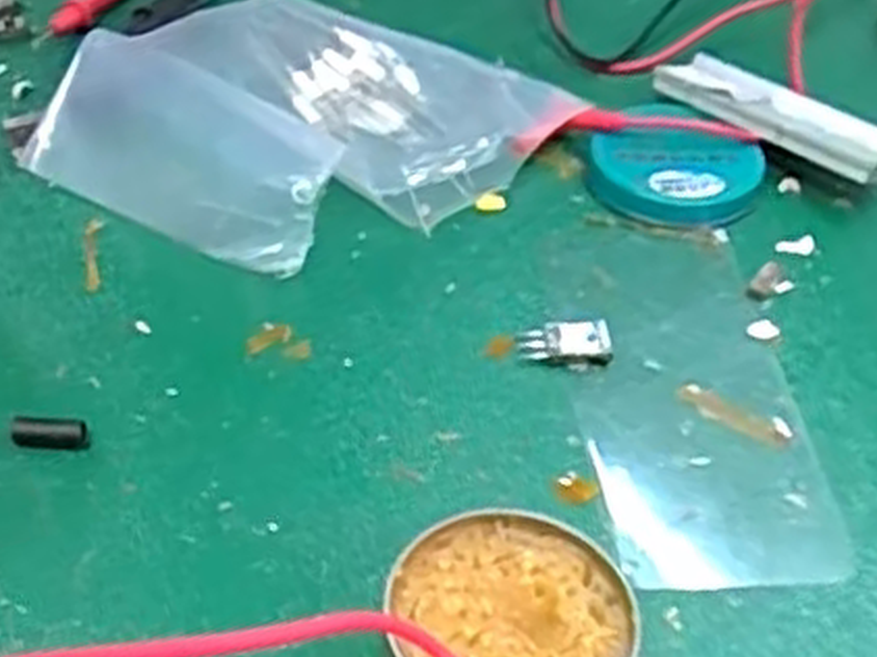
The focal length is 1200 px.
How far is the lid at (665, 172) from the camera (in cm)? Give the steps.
Endpoints: (584, 178), (764, 178)
Actual size ~ 6.9 cm
Size in pixels = 764 - 584 = 180 px
Distance from the camera = focal length * actual size / size in pixels = 1200 * 6.9 / 180 = 46.0 cm
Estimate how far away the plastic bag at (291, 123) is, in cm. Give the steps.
Endpoints: (84, 36), (502, 188)
Actual size ~ 17.6 cm
Size in pixels = sqrt((502 - 84)**2 + (188 - 36)**2) = 445 px
Distance from the camera = focal length * actual size / size in pixels = 1200 * 17.6 / 445 = 47.5 cm
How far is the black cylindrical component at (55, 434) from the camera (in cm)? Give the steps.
Endpoints: (9, 432), (90, 435)
Actual size ~ 2.6 cm
Size in pixels = sqrt((90 - 9)**2 + (435 - 432)**2) = 81 px
Distance from the camera = focal length * actual size / size in pixels = 1200 * 2.6 / 81 = 38.5 cm
